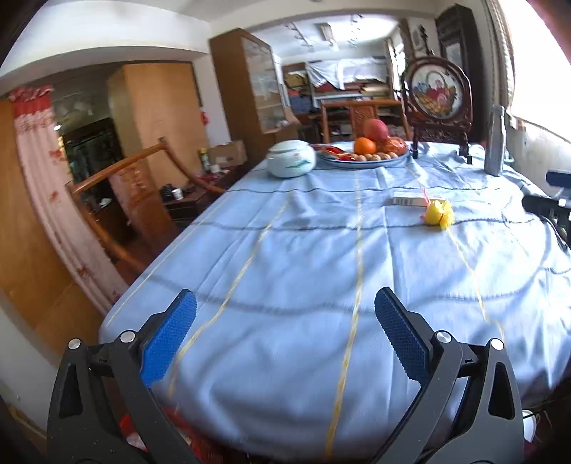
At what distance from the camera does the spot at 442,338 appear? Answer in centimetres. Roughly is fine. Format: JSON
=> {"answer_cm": 6}
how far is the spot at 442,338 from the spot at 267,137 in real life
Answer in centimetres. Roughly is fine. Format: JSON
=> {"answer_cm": 257}
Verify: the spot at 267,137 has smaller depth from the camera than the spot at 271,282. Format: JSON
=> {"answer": false}
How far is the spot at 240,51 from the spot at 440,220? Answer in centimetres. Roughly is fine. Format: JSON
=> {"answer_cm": 263}
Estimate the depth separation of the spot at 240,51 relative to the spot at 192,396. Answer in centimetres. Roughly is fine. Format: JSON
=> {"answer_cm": 170}
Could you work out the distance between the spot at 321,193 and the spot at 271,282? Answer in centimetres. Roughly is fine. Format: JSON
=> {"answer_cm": 26}
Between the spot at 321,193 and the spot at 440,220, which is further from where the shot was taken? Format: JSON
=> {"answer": "spot at 321,193"}
